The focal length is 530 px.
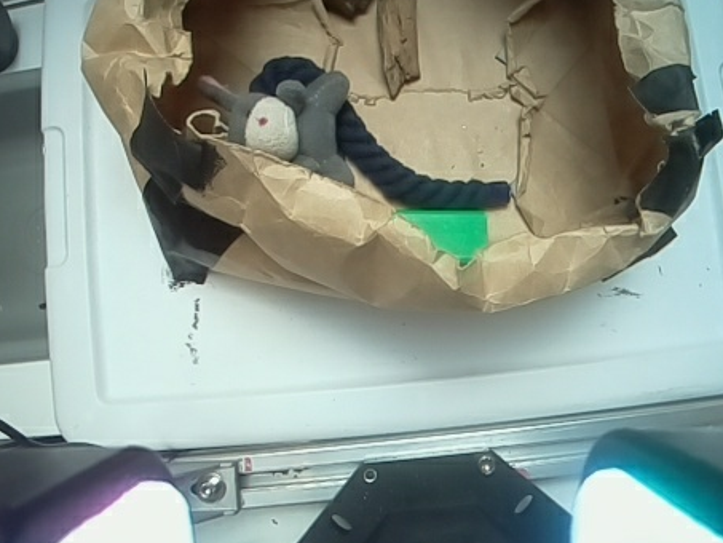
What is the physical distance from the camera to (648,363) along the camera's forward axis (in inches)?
11.13

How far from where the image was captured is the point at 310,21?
0.309m

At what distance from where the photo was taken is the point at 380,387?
0.286m

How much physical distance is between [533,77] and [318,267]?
0.193 m

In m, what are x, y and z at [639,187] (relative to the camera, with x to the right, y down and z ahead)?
(0.148, -0.045, 0.277)

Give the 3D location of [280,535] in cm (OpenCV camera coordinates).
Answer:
(-4.6, 14.7, 28.5)

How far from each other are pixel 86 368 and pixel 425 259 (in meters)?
0.219

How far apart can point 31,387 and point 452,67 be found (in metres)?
0.317

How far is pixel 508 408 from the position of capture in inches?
11.11

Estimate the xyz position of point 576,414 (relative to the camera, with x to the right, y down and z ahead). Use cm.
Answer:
(11.9, 7.9, 28.5)

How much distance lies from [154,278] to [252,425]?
99mm

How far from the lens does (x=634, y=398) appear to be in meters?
0.281

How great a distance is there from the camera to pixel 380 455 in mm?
282

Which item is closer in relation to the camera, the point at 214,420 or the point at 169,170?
the point at 169,170

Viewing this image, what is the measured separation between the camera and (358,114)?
289mm

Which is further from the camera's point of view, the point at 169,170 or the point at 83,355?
the point at 83,355

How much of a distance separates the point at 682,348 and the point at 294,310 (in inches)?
8.54

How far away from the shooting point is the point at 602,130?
0.295 m

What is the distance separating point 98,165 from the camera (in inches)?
11.92

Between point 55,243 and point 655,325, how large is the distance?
342 millimetres

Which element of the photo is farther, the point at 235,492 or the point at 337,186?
the point at 235,492
